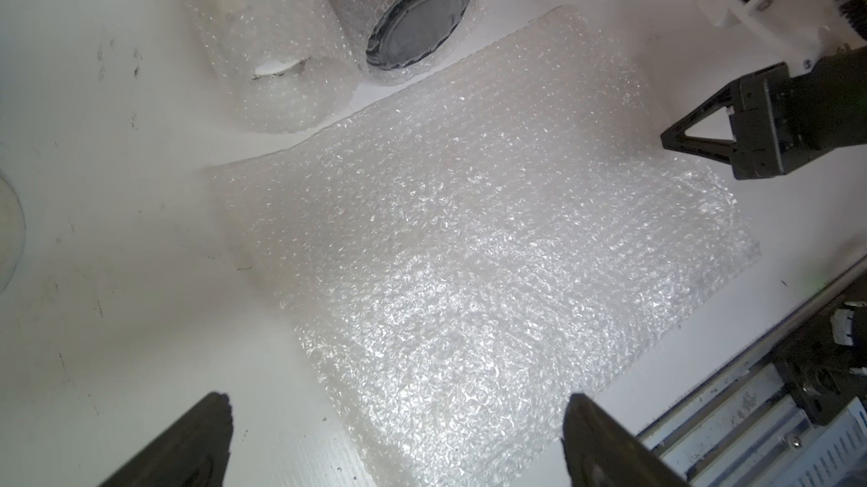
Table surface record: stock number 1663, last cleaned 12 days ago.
[request] If the jaws kept going straight ahead, would they pass within 2 inches of the sheet seen at [465, 244]?
[reply] No.
[request] Measured only along the gripper's pointing direction, how far away from the fingertips is the sheet seen at [465, 244]? I need it in inches. Use a full sentence.
[reply] Looking down the gripper's axis, the fingertips are behind the sheet seen at [465, 244] by 7.3 inches.
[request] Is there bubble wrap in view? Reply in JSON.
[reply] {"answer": true}
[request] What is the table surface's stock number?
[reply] The table surface's stock number is 1663.
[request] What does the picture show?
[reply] A sheet of bubble wrap lies flat on a white surface, with wrapped objects at the top and a black robotic gripper at the right.
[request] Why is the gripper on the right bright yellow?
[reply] It isn't yellow; it's black.
